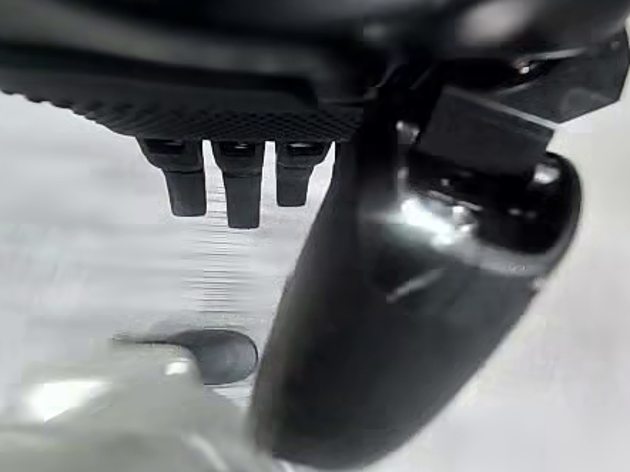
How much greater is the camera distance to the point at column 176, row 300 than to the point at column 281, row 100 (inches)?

19.2 inches farther.

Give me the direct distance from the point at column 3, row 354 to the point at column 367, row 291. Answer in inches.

Just about 23.1 inches.

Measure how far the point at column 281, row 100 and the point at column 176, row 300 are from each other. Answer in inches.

About 20.8 inches.

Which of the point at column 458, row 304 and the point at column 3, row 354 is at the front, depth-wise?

That's the point at column 458, row 304.

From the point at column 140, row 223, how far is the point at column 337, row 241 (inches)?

My estimate is 20.7 inches.

